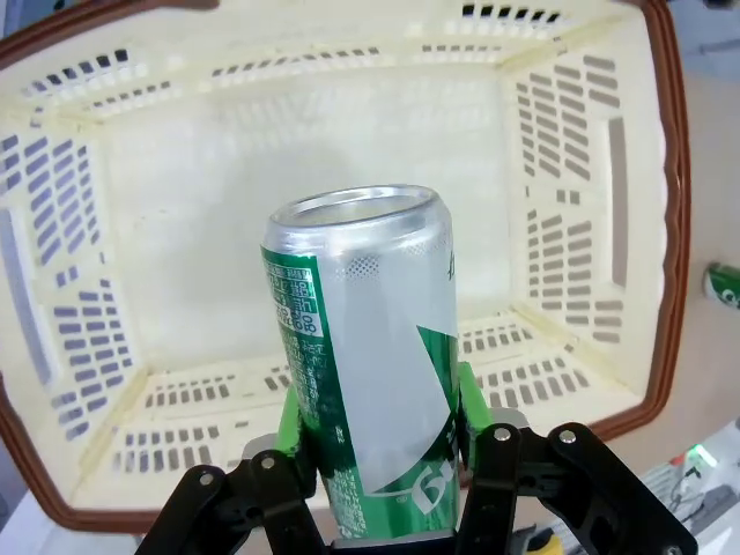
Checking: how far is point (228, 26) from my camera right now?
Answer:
Around 6.7 in.
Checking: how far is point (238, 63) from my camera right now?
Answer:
Around 9.5 in.
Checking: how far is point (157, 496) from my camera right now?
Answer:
Around 7.6 in.
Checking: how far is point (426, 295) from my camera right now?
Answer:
Around 4.0 in.
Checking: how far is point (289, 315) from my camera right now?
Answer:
Around 4.1 in.
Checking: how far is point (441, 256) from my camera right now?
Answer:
Around 4.1 in.
